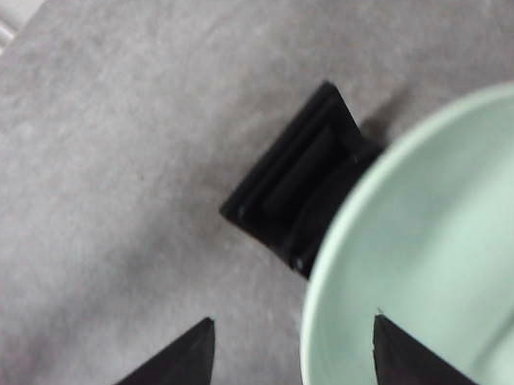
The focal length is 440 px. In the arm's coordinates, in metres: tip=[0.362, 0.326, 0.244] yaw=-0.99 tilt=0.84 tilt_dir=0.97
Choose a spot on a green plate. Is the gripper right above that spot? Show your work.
Green plate: at (462, 237)
Where the gripper would land: (409, 376)
Error right in the image ≈ 0.047 m
Error up in the image ≈ 0.064 m
Image right, in the arm's axes = (cos(yaw), sin(yaw)) = (cos(-0.99), sin(-0.99)) = (0.549, -0.836)
Image up, in the arm's axes = (-sin(yaw), cos(yaw)) = (0.836, 0.549)
Move = error right * image right + error up * image up = 0.047 * (0.549, -0.836) + 0.064 * (0.836, 0.549) = (0.079, -0.004) m
New position = tip + move = (0.362, 0.326) + (0.079, -0.004) = (0.441, 0.322) m
Distance to move = sqrt(0.079^2 + (-0.004)^2) = 0.079 m
Lined up (within 0.02 m)? 0.079 >= 0.02, so no
